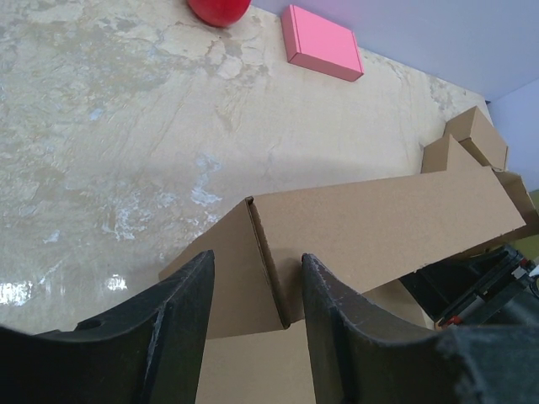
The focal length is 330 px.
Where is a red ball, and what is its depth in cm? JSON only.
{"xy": [217, 13], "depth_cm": 37.4}
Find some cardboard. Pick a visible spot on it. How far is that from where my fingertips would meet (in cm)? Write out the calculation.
Where the fingertips would meet: pixel (256, 259), depth ~ 14.8 cm
Cardboard: pixel (470, 128), depth ~ 57.9 cm
Forward = object depth - fingertip depth = 57.9 - 14.8 = 43.1 cm
Right of the fingertips ~ 35.6 cm
Down from the fingertips ~ -16.0 cm
Total distance = sqrt(forward**2 + right**2 + down**2) = sqrt(43.1**2 + 35.6**2 + (-16.0)**2) = 58.1 cm
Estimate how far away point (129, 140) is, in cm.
31.1
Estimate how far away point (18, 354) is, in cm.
3.8
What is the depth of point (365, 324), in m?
0.071
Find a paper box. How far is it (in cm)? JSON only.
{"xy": [318, 45], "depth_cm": 46.7}
